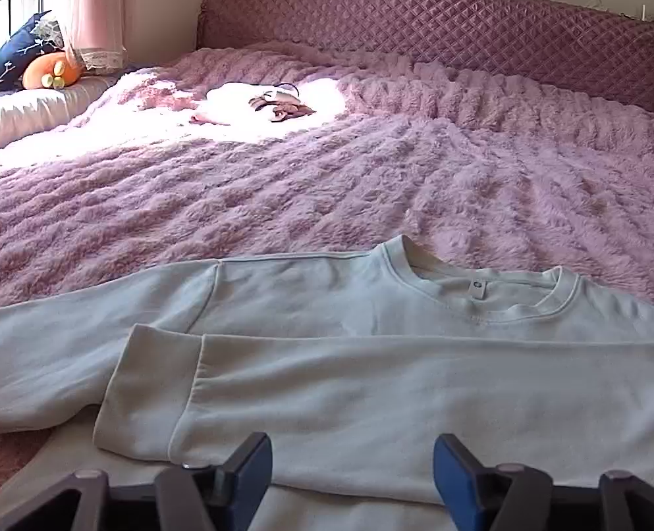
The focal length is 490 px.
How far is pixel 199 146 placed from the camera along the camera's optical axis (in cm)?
98.1

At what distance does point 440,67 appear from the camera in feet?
5.53

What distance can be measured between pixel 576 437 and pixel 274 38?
2.07 metres

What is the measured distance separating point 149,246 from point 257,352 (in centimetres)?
22.9

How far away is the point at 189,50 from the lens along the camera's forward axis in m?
2.05

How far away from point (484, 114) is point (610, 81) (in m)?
0.67

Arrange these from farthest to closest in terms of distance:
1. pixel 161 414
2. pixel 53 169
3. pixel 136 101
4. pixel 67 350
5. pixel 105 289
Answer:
pixel 136 101
pixel 53 169
pixel 105 289
pixel 67 350
pixel 161 414

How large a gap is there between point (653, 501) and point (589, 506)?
0.044 ft

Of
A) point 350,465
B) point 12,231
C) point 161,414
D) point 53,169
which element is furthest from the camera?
point 53,169

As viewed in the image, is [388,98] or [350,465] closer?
[350,465]

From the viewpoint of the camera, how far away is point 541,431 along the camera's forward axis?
0.27 meters

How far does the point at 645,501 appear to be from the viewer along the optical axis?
0.219 feet

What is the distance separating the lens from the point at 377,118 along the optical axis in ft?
4.58

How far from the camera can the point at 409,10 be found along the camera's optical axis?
5.890 feet

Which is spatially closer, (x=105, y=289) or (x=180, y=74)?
(x=105, y=289)

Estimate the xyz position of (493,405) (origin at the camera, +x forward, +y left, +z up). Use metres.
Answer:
(0.290, -0.105, -0.087)

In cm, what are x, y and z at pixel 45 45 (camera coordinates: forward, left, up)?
(139.5, 98.0, 79.8)

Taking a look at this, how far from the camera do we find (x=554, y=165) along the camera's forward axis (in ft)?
3.42

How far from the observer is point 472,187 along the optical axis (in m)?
0.76

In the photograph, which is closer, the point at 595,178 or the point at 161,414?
the point at 161,414

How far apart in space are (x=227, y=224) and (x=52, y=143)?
816 mm

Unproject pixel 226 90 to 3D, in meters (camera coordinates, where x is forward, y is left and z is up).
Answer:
(1.358, 0.294, 0.514)

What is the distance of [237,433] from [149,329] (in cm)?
11.3
